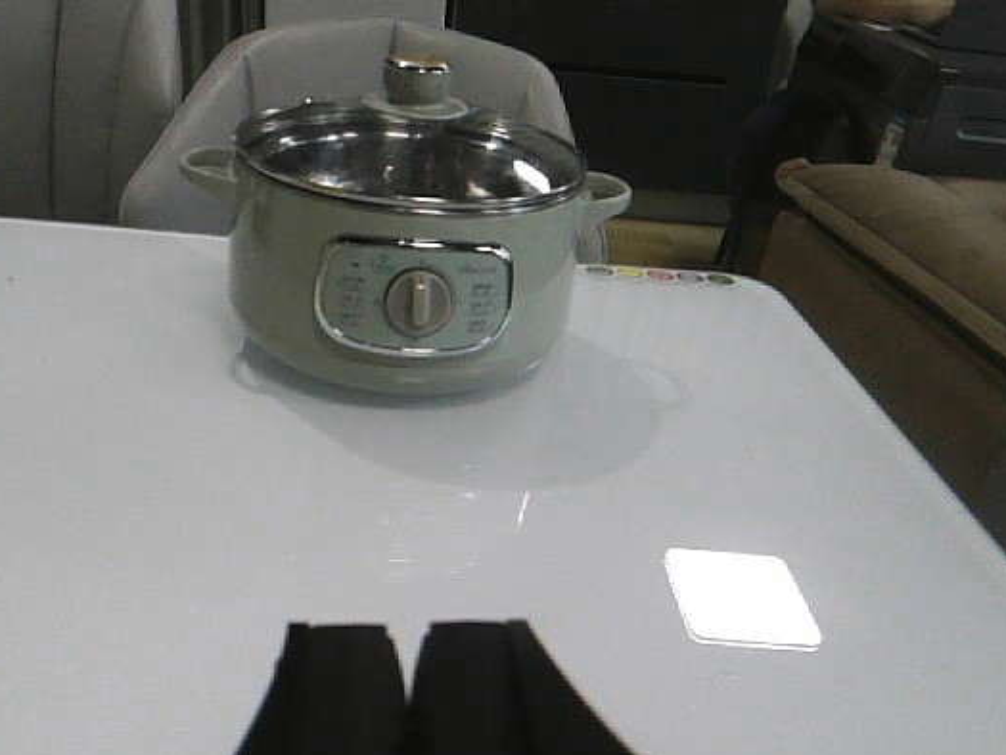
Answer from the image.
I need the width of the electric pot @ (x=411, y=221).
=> ~25.4 centimetres
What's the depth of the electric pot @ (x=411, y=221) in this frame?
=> ~55.1 centimetres
